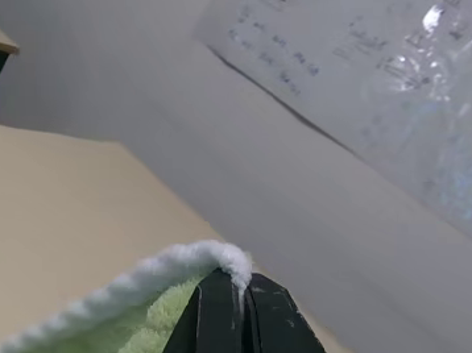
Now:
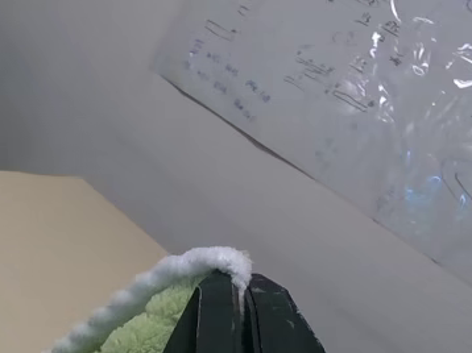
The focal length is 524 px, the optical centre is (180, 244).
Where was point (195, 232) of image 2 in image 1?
[232, 206]
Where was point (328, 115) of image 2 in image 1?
[379, 90]
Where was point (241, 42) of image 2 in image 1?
[291, 12]
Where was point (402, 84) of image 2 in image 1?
[461, 61]
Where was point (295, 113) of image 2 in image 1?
[344, 88]
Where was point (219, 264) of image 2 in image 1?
moved
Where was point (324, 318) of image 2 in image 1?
[360, 300]
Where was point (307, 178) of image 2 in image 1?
[352, 156]
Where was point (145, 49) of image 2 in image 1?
[191, 16]
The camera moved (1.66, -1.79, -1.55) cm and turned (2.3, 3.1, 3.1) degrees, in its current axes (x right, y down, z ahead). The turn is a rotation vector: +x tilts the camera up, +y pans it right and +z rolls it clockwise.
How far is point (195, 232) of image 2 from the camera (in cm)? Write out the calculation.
In image 1: (232, 206)
Lens distortion: small
Corrected for the turn = (232, 206) rotated by (-2.3, -3.1, -3.1) degrees = (202, 225)
Shift in x = 202 - 195 = 7 px, too small to triangulate
Depth by eye ≈ 140.5 cm
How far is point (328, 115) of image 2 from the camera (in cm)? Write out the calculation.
In image 1: (379, 90)
Lens distortion: small
Corrected for the turn = (379, 90) rotated by (-2.3, -3.1, -3.1) degrees = (337, 106)
Shift in x = 337 - 328 = 9 px, too small to triangulate
Depth by eye ≈ 120.8 cm
